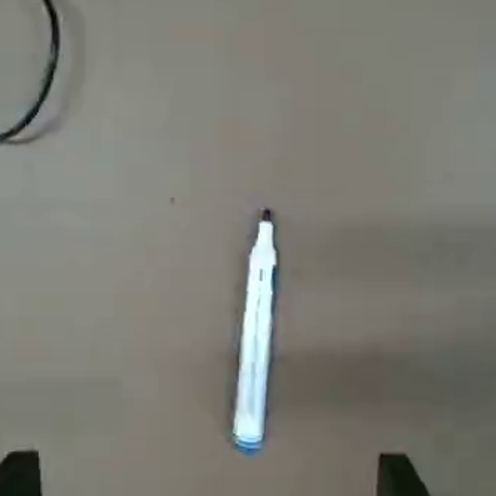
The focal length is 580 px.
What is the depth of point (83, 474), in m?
0.338
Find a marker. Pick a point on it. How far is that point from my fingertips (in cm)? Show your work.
Where the fingertips would meet: at (212, 462), depth ≈ 15.6 cm
Marker: at (253, 330), depth ≈ 32.7 cm
Forward = object depth − fingertip depth = 32.7 − 15.6 = 17.1 cm
Right of the fingertips ≈ 1.4 cm
Down from the fingertips ≈ -2.0 cm
Total distance = √(forward² + right² + down²) = √(17.1² + 1.4² + (-2.0)²) = 17.3 cm
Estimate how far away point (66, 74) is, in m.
0.318
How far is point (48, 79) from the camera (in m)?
0.306
